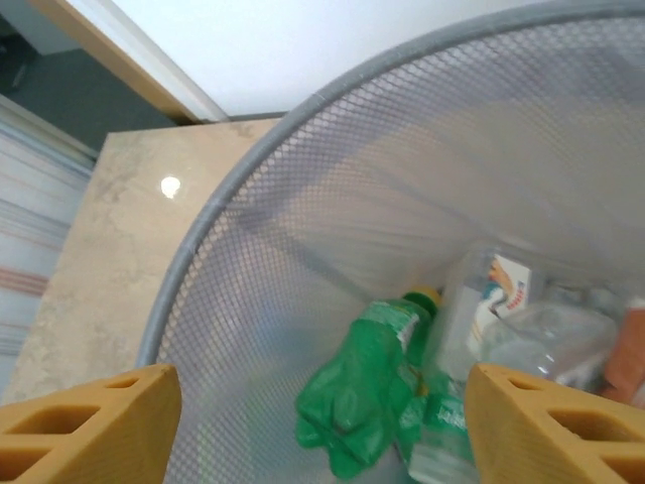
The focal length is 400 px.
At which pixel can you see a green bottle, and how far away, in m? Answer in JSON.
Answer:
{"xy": [367, 388], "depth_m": 0.213}

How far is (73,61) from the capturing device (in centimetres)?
243.7

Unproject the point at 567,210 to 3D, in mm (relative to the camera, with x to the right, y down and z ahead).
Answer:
(127, -15, 201)

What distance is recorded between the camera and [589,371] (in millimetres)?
195

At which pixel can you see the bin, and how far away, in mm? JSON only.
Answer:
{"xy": [232, 202], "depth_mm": 168}

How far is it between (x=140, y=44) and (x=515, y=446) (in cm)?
60.4

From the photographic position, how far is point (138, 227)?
61.3 cm

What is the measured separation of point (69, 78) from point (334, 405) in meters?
2.854

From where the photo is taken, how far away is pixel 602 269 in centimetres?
23.0

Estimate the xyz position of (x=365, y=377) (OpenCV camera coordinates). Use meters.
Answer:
(0.025, 0.076, 0.217)

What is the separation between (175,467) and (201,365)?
3.8 cm

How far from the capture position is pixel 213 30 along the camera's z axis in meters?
0.471

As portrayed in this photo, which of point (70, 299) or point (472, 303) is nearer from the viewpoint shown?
point (472, 303)

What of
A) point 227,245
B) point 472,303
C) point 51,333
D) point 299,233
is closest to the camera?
point 227,245

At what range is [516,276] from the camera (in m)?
0.262

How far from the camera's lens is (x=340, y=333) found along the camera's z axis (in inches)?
10.79

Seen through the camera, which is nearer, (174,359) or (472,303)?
(174,359)

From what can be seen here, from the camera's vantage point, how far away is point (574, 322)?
0.211m
